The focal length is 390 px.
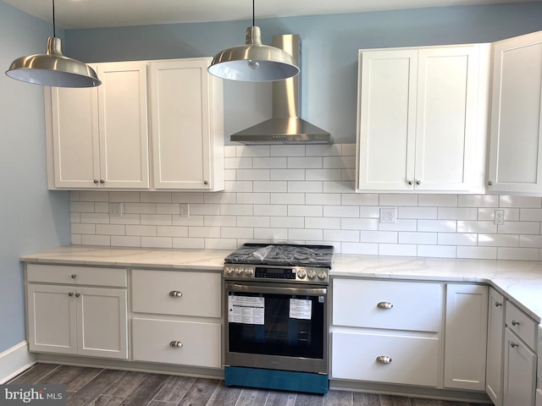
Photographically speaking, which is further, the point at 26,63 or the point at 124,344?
the point at 124,344

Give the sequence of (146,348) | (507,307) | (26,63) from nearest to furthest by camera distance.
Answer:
(26,63), (507,307), (146,348)

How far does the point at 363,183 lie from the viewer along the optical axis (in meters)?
2.75

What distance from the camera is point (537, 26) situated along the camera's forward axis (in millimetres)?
2789

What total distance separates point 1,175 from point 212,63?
6.90 feet

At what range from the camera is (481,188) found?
2648 mm

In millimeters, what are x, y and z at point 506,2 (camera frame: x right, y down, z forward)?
(1677, -1429, 2799)

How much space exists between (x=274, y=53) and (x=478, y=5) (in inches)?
84.9

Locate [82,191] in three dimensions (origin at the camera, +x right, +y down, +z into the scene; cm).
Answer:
(-169, -10, 353)

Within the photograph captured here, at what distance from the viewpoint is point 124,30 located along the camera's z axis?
3.33m

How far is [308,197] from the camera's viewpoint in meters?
3.16

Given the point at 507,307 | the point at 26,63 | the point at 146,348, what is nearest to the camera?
the point at 26,63

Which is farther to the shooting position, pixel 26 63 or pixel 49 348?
pixel 49 348

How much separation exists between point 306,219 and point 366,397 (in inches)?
52.9

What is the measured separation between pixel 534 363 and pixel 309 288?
4.12 feet

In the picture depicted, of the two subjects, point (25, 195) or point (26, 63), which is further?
point (25, 195)

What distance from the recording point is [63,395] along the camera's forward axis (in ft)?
8.66

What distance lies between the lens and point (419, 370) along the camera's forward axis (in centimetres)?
257

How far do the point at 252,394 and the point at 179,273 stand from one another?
0.98 meters

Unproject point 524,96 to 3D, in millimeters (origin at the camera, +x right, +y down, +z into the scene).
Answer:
(1577, -661, 2439)

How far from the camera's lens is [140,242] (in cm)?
345

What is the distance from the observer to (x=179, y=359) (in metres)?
2.86

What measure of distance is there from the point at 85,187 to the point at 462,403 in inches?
125
